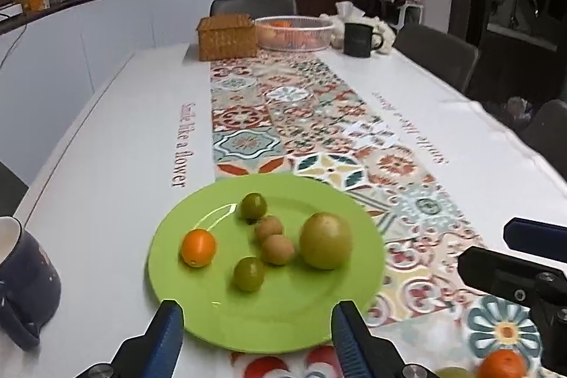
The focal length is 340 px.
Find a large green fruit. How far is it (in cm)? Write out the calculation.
Location: (325, 241)
Edge pixels: (325, 212), (325, 270)
Span in pixels = 270 − 212 = 58 px
Physical span ≈ 5.0 cm
Distance = focal length × physical span / span in pixels = 340 × 5.0 / 58 = 29.3 cm
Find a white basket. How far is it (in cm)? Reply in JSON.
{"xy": [293, 33], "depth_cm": 85.0}
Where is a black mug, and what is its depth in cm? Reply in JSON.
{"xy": [359, 40], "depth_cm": 82.0}
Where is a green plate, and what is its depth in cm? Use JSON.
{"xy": [289, 322], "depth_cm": 25.6}
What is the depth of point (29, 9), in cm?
114.2
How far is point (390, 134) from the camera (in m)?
0.505
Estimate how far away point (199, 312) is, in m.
0.264
